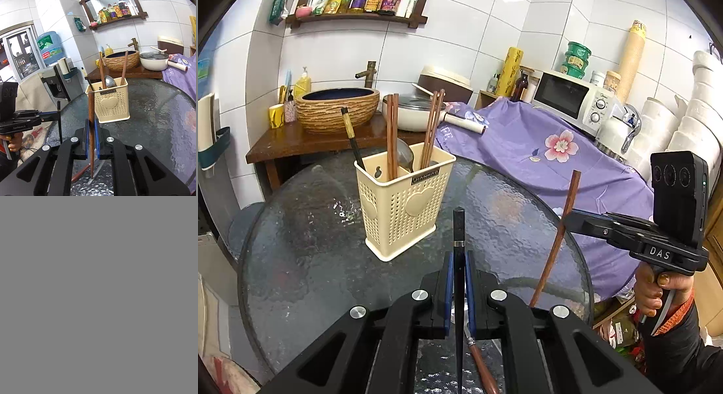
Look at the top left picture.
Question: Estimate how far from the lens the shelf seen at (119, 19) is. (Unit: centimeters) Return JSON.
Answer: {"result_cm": 76}

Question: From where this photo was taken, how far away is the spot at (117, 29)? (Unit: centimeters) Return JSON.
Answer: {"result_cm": 92}

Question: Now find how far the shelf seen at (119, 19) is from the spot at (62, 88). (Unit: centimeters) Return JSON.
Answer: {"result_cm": 105}

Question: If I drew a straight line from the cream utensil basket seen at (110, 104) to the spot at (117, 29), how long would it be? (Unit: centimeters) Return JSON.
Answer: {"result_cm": 108}

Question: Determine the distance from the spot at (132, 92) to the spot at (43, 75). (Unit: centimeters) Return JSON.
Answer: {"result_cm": 104}

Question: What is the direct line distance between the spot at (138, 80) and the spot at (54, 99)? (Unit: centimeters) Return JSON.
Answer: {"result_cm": 112}

